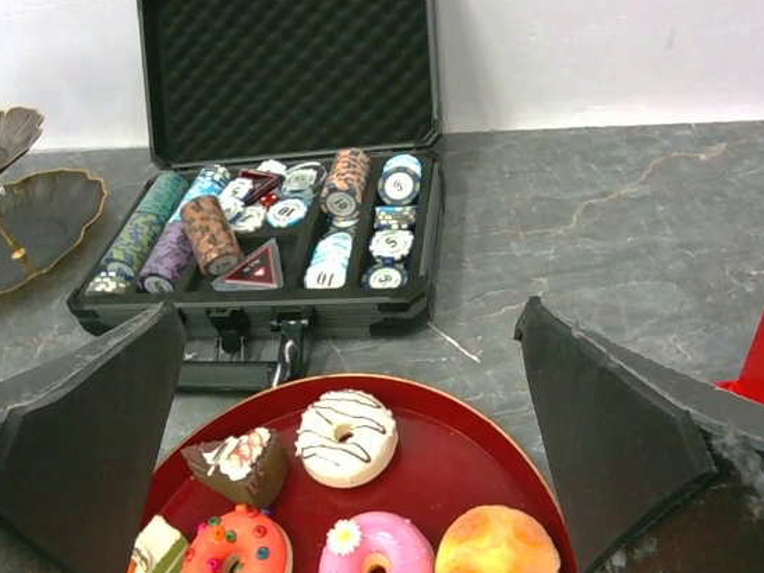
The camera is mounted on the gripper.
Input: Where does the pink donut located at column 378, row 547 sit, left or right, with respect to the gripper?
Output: right
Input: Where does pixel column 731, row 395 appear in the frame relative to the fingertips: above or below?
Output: below
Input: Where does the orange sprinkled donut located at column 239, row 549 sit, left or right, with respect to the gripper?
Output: left
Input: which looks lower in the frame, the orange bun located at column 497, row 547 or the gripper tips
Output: the orange bun located at column 497, row 547
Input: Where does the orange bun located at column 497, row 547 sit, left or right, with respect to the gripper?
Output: right
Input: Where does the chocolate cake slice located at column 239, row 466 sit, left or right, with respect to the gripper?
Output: left
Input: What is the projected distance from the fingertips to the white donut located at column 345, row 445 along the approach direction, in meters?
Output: ~0.070 meters
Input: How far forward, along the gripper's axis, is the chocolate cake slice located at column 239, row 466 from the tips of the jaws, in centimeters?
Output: ~5.6 centimeters
